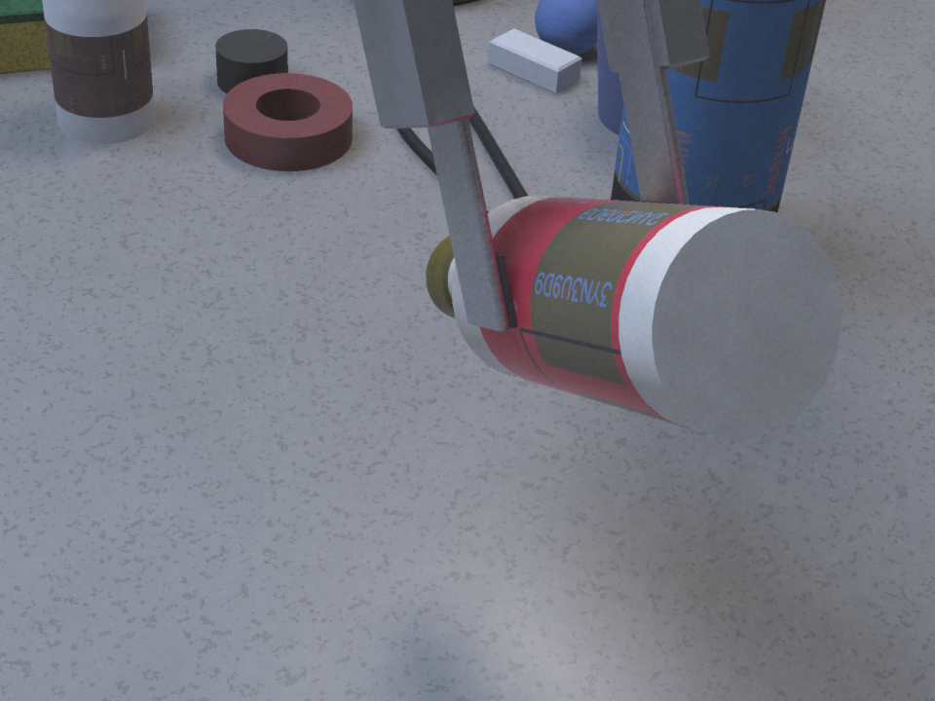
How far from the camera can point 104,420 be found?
0.592 meters

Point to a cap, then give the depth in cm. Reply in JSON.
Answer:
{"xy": [248, 56], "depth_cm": 78.3}

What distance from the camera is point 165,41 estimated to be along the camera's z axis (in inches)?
32.92

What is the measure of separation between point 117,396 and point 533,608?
0.193m

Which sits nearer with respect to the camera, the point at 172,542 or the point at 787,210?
the point at 172,542

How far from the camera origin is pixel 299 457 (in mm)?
582

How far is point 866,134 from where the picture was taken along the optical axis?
80.2 centimetres

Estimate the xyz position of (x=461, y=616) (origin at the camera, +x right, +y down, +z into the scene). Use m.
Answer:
(-0.002, 0.093, 0.524)

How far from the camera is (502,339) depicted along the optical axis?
16.99 inches

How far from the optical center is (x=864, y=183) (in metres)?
0.764

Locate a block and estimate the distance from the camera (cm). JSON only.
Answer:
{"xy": [535, 60], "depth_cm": 81.4}

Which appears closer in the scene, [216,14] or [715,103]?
[715,103]

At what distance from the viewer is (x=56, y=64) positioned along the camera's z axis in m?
0.730

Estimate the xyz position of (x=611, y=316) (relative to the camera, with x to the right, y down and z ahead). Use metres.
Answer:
(0.035, -0.008, 0.372)

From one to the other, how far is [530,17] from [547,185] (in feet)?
0.598

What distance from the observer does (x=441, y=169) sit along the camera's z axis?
42.1cm

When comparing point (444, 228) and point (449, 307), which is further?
point (444, 228)

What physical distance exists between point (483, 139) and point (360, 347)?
17.4 cm

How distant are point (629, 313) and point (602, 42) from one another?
42.6cm
